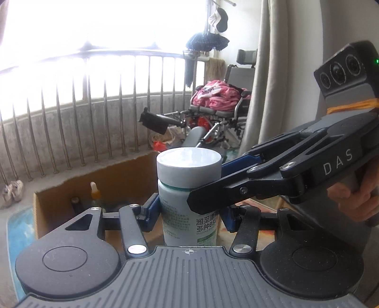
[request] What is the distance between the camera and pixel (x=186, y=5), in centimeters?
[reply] 137.4 centimeters.
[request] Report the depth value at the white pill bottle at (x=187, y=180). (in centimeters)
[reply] 10.8 centimeters.
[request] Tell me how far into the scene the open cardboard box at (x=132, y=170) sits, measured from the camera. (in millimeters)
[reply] 393 millimeters.
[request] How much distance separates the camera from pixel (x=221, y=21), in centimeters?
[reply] 127.7 centimeters.
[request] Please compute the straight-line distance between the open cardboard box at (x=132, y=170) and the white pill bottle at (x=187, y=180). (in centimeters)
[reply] 31.8 centimeters.
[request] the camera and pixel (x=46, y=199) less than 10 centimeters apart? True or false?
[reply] False.
